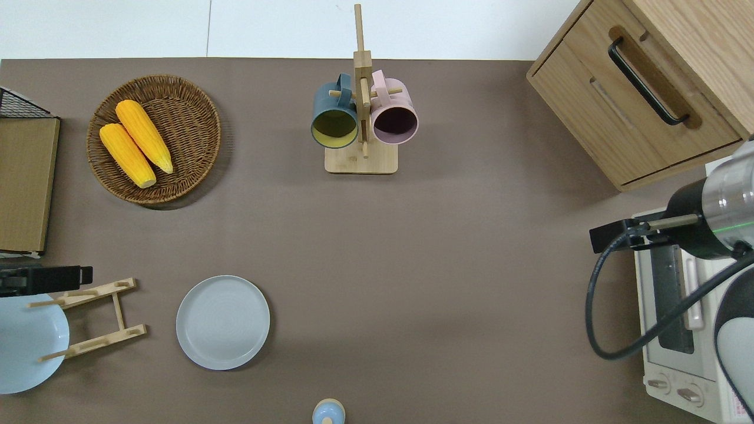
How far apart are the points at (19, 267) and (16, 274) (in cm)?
4.4
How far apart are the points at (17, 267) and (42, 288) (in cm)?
4.0
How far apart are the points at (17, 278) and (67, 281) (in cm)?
7.4
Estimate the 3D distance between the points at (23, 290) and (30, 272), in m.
0.018
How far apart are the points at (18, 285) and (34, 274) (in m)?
0.017
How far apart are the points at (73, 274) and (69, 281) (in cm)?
1.1
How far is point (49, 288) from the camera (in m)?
0.424
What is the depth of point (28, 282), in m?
0.405
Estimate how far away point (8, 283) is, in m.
0.389
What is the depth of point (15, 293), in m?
0.391
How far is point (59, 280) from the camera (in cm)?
43.8
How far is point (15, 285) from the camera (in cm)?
39.3
